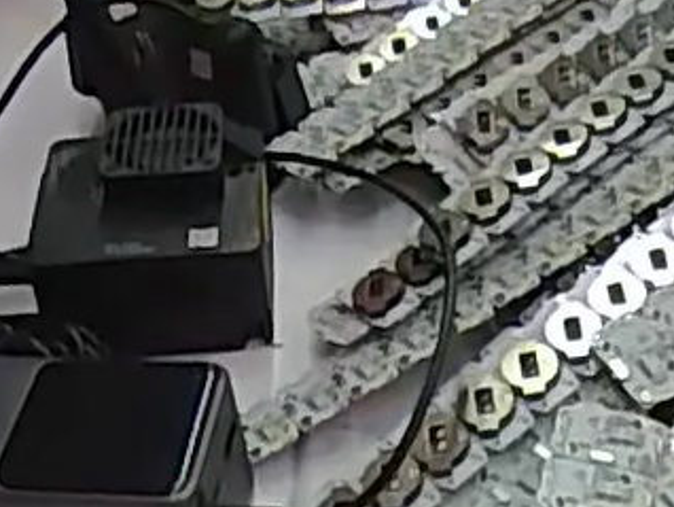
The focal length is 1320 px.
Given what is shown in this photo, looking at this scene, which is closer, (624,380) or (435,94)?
(624,380)

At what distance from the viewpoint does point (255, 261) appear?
0.426 m

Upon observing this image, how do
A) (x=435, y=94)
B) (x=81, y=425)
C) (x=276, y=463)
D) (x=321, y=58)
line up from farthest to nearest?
(x=321, y=58), (x=435, y=94), (x=276, y=463), (x=81, y=425)

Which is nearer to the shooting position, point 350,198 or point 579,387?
point 579,387

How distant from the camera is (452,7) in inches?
21.57

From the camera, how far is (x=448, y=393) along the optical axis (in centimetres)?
39.5

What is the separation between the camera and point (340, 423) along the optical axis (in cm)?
41.1

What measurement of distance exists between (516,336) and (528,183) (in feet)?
0.203

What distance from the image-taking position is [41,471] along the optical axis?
344mm

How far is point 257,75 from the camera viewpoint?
0.485 meters

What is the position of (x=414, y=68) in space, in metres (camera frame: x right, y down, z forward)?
(0.030, -0.072, 0.518)

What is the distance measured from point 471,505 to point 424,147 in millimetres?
147

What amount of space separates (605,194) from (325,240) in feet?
0.361

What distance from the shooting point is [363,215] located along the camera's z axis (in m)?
0.501

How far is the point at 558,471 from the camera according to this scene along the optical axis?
364 mm

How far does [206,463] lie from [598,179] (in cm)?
17.0

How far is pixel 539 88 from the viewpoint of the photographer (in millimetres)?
473

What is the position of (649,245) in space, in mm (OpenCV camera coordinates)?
(98, -3, 413)

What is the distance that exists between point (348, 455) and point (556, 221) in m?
0.105

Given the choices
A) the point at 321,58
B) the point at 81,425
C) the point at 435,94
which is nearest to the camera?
the point at 81,425

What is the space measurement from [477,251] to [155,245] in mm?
104

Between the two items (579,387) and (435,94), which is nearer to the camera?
(579,387)

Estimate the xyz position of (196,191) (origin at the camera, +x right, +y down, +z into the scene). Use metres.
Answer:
(-0.047, -0.020, 0.437)
